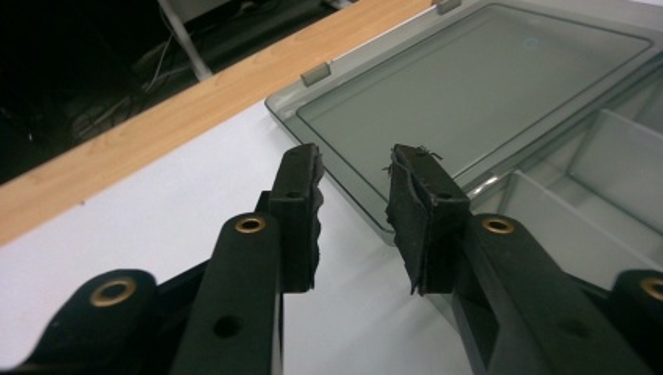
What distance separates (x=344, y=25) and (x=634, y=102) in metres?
0.248

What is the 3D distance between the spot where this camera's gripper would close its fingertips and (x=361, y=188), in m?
0.064

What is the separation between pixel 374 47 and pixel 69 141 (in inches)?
61.76

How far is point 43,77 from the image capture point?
4.524 feet

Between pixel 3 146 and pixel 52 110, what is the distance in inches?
23.17

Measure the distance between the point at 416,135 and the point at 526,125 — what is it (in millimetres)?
57

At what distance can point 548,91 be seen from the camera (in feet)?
0.633

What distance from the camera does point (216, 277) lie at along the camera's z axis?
0.203ft

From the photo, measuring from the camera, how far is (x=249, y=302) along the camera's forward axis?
0.056 meters

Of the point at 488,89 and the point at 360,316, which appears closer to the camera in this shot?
the point at 360,316

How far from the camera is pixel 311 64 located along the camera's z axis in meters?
0.303

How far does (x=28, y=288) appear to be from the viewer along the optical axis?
188 mm

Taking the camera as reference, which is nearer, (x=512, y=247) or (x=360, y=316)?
(x=512, y=247)

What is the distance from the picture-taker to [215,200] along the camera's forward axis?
7.91 inches

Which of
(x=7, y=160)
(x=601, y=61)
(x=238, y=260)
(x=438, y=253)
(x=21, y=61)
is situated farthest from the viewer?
(x=21, y=61)

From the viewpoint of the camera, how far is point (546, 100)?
0.188 metres

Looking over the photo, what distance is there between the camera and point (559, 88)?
0.628ft

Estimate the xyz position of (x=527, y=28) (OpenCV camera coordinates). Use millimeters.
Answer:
(140, -113, 240)

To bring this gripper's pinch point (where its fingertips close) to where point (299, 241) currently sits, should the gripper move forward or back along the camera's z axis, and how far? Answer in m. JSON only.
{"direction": "back", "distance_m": 0.029}

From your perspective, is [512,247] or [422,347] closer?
[512,247]

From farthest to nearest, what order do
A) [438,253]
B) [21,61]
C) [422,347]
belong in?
[21,61] → [422,347] → [438,253]

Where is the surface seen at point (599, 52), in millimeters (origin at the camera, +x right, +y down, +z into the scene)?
(160, -80, 200)

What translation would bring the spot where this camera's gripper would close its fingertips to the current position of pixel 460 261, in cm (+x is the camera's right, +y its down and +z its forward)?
(2.1, 1.6, -3.0)

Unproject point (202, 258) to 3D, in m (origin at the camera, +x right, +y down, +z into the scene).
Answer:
(-0.068, 0.037, 0.179)

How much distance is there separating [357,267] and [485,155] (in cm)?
8.7

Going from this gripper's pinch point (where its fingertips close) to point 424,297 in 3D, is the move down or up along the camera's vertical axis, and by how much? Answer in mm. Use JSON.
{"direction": "down", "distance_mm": 46}

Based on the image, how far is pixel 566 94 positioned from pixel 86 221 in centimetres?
29.4
